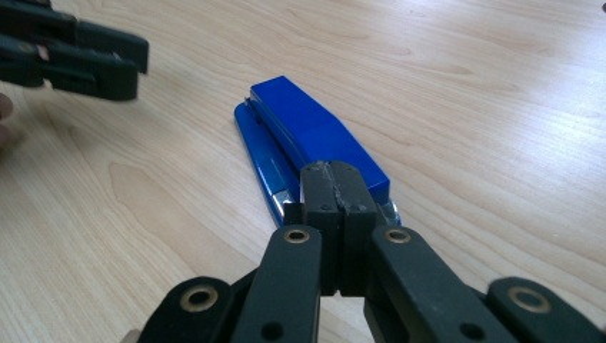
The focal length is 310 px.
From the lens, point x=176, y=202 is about 18.3 centimeters away.
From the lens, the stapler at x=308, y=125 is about 12.6 centimeters away.
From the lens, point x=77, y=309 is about 14.9 centimeters away.
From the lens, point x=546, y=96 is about 21.7 centimeters away.
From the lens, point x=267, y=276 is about 5.7 centimeters away.
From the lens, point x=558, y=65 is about 23.6 centimeters away.
